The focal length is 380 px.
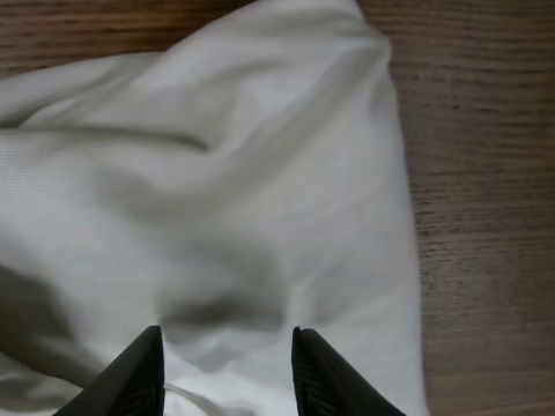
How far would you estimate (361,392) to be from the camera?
2.49 inches

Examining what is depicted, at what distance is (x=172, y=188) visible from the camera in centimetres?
11.1

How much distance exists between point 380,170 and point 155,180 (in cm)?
7.1

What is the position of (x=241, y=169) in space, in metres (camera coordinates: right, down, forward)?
(-0.011, -0.012, 0.113)

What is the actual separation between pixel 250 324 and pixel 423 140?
0.09m

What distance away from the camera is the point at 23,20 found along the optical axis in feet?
0.29

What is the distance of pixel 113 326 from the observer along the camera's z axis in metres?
0.12

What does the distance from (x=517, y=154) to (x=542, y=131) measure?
1.1 centimetres

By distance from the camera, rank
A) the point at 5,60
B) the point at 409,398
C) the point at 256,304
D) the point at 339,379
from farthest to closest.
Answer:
the point at 409,398 > the point at 256,304 > the point at 5,60 > the point at 339,379

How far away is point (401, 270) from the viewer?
14.1 centimetres

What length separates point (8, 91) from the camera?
0.09 m

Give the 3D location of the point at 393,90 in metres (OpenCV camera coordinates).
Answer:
(0.035, -0.035, 0.117)

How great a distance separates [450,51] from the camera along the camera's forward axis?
119 millimetres

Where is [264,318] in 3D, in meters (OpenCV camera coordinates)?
(-0.005, 0.040, 0.135)

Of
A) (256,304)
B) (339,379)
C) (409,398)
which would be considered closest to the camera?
(339,379)

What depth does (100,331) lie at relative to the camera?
4.86 inches

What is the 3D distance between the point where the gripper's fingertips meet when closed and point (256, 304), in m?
0.04

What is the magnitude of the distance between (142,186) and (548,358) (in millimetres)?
190

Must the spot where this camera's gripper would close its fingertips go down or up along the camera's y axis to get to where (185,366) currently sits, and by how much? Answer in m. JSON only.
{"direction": "down", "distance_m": 0.023}

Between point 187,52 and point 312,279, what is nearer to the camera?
point 187,52

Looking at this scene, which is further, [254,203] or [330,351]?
[254,203]

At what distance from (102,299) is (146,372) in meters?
0.06

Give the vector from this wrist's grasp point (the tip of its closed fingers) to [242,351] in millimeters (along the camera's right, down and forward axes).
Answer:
(-3, 18, 42)

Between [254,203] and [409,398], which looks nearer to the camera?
[254,203]

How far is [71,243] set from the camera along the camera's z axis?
10.9 cm

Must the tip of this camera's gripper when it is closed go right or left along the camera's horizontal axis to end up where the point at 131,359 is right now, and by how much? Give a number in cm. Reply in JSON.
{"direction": "left", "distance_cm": 1.8}

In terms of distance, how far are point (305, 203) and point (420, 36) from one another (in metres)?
0.06
